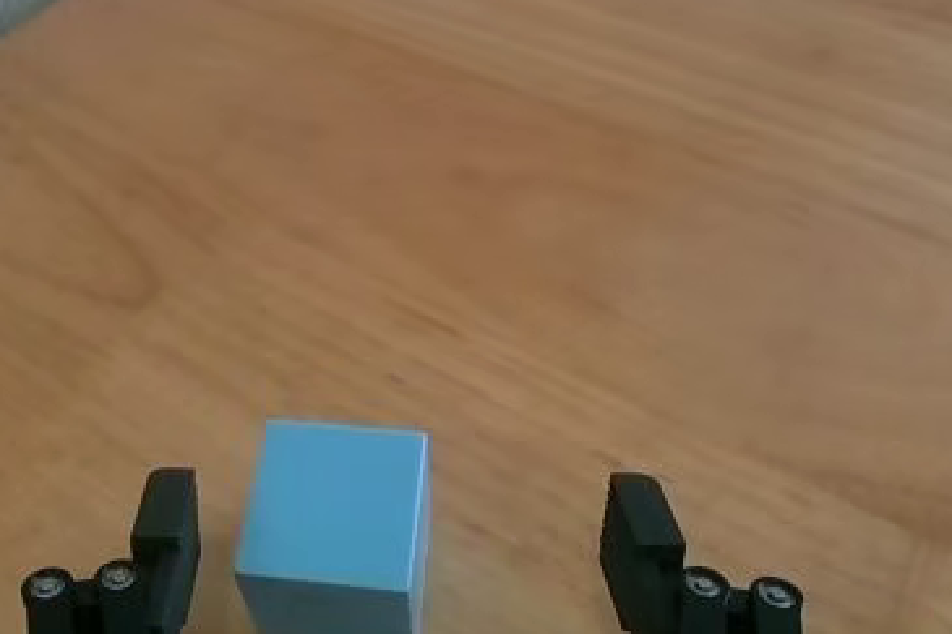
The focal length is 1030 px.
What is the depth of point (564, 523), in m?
0.201
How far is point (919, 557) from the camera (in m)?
0.191
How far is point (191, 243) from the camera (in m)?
0.259
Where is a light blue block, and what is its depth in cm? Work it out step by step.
Position in the image: (329, 564)
Edges: (244, 527), (425, 543)
Size in pixels = √((425 − 244)² + (543 − 527)²) = 182 px
True size ≈ 3.1 cm
Distance from the camera = focal length × true size ÷ size in pixels = 1030 × 3.1 ÷ 182 = 17.5 cm
